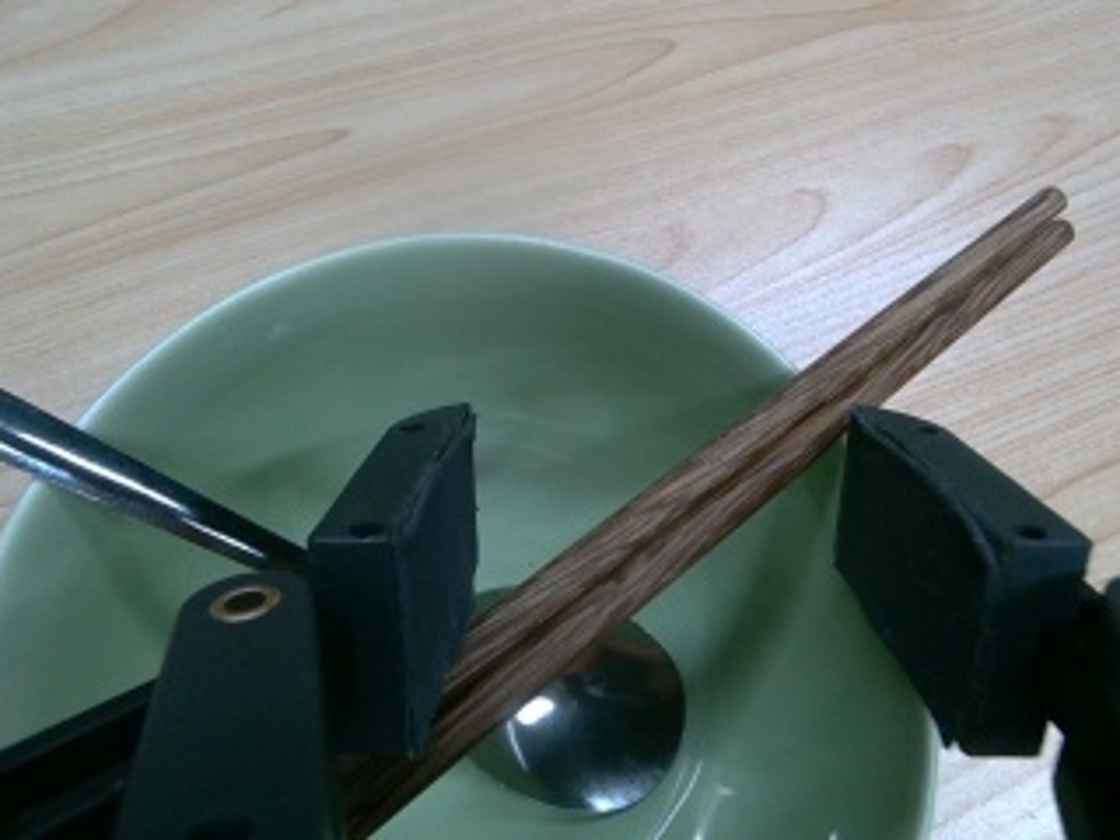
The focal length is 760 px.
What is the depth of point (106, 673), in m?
0.11
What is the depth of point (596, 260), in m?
0.11
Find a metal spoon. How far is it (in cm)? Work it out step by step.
Location: (582, 750)
Edges: (531, 797), (676, 670)
Size in pixels = √((676 - 531)² + (797 - 670)²) = 193 px
True size ≈ 3.4 cm
Distance from the camera = focal length · true size / size in pixels = 760 · 3.4 / 193 = 13.4 cm
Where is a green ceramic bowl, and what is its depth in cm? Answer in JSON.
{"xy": [607, 372], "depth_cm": 13.0}
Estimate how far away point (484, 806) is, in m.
0.14
